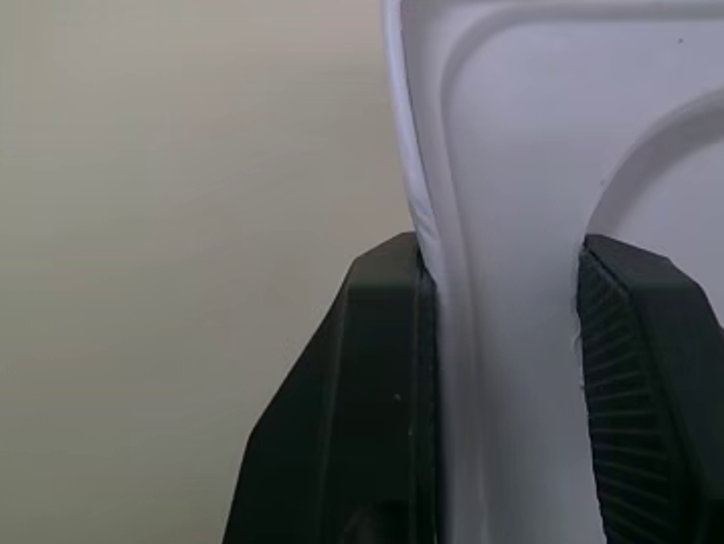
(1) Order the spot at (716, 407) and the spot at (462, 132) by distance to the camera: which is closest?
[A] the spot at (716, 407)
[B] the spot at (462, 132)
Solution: [A]
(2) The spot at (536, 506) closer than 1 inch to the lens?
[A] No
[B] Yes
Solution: [A]
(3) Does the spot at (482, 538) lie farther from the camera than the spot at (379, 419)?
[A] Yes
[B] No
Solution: [A]
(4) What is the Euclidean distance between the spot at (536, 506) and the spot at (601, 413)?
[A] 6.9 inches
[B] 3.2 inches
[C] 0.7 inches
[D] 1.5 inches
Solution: [C]
